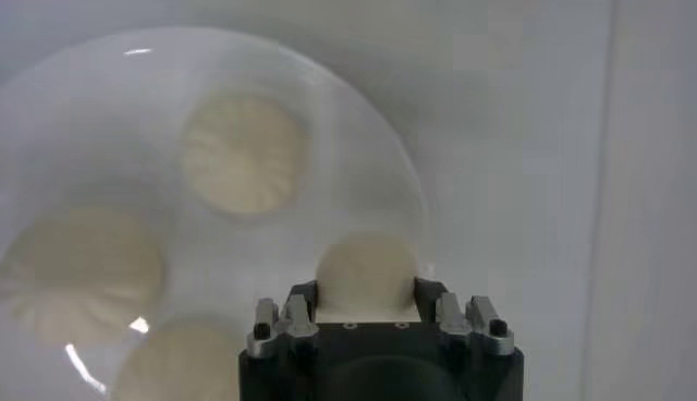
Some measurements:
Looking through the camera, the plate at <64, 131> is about 21.5 cm away.
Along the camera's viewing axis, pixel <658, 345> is 37.0 cm out.
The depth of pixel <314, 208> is 27.0 cm.
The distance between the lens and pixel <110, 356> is 23.3 cm.
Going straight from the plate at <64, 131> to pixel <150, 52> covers 7.0 cm.
